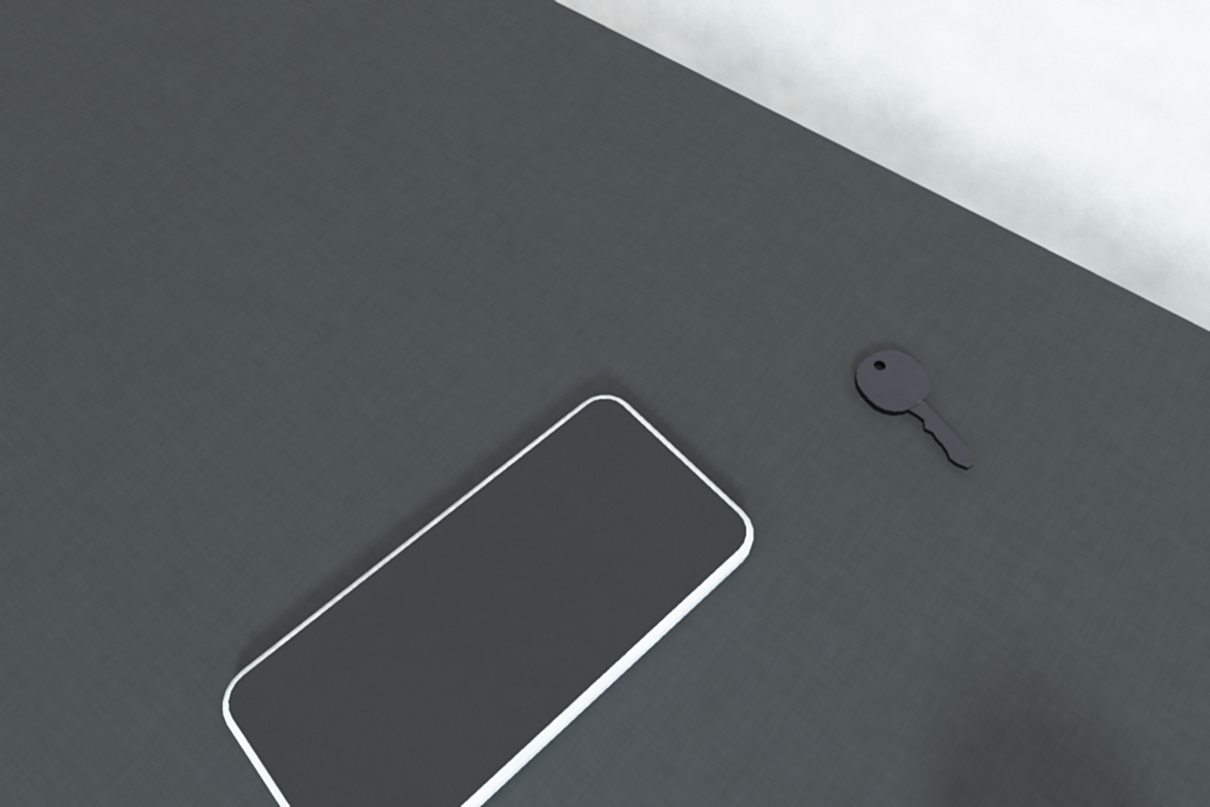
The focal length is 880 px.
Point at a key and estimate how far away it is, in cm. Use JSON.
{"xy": [906, 397], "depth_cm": 29.1}
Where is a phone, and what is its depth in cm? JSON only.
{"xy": [491, 623], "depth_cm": 25.2}
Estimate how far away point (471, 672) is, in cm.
24.5
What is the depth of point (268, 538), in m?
0.276
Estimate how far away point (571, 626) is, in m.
0.251
